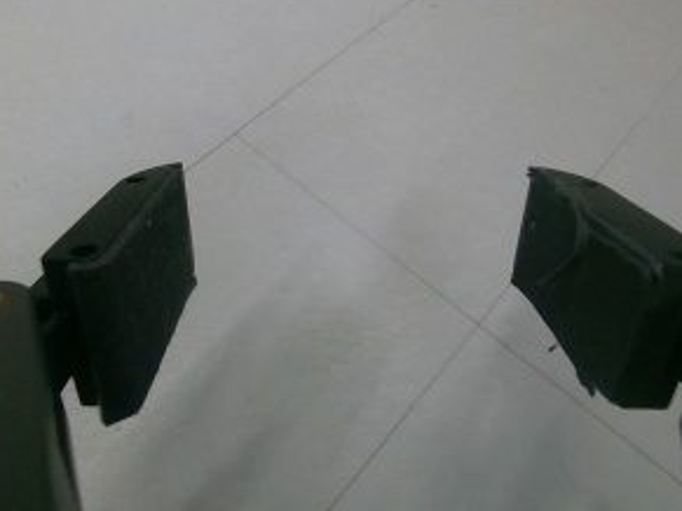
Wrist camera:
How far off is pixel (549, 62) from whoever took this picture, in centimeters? About 19.0 centimeters.
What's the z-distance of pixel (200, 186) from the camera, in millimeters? Looks like 152 millimeters.
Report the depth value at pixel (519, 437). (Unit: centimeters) The depth is 12.5 centimeters.
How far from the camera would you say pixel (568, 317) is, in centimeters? The depth is 9.4 centimeters.
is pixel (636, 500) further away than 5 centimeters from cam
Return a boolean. True
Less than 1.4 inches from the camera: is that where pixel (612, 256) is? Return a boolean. False
